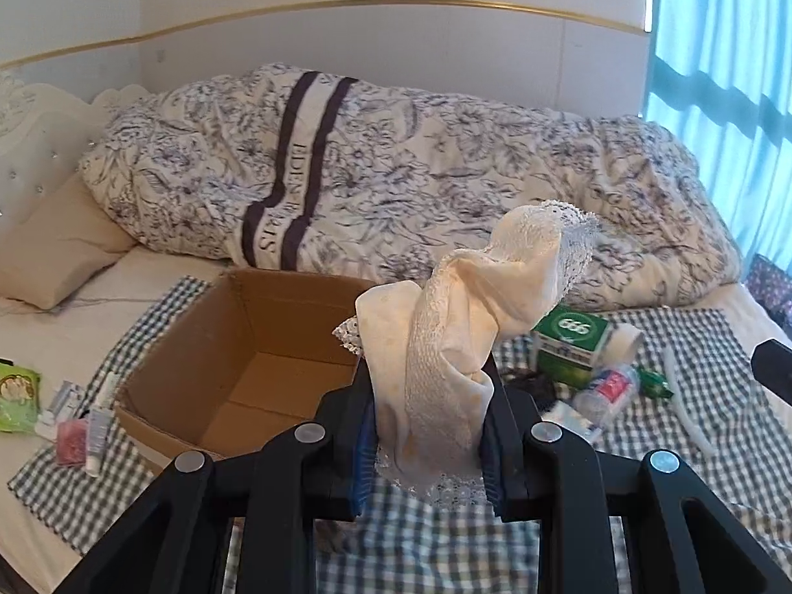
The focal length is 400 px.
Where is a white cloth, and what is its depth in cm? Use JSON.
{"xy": [427, 343], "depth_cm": 9.1}
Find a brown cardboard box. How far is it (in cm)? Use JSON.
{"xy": [247, 363], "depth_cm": 52.5}
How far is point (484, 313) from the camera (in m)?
0.099
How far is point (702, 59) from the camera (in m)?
1.156
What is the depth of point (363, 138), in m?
0.887
